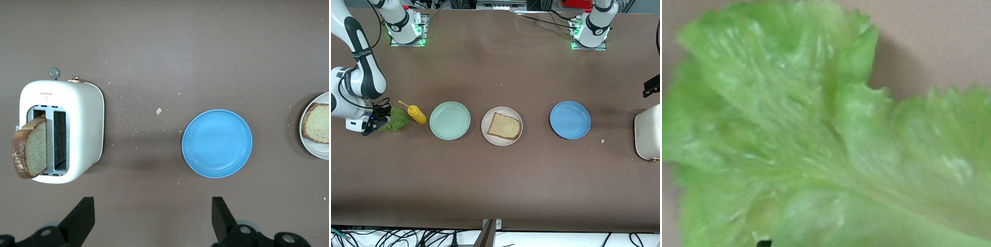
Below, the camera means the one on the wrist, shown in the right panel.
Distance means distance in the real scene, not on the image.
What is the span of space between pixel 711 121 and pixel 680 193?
88 millimetres

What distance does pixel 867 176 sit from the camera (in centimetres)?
13.6

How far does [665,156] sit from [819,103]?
5.6 centimetres

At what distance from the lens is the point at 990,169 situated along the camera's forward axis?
0.136m

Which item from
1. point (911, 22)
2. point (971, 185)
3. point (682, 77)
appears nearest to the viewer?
point (971, 185)

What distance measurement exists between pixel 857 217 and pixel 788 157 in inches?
1.06

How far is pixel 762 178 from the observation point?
0.146m

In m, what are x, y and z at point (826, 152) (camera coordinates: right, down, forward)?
(0.000, 0.008, 0.139)

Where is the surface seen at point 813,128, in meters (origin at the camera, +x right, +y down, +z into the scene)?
(-0.004, 0.001, 0.140)

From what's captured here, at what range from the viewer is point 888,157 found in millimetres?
136

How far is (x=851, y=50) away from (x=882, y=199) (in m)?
0.046

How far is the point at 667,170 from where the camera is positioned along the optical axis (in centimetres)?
21.9

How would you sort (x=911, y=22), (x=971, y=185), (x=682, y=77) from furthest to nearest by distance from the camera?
1. (x=911, y=22)
2. (x=682, y=77)
3. (x=971, y=185)

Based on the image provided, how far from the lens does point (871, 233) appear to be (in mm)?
127

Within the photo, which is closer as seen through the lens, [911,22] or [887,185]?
[887,185]

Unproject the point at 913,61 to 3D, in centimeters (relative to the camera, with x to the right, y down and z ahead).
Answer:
(3.3, -2.3, 18.3)

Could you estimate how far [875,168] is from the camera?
136 millimetres

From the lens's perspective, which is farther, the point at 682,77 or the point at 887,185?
the point at 682,77

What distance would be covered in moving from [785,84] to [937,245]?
61mm

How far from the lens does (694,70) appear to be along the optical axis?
15.7 cm

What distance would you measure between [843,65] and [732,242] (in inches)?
2.49

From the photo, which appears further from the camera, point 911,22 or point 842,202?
point 911,22

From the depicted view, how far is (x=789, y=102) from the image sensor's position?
141 millimetres
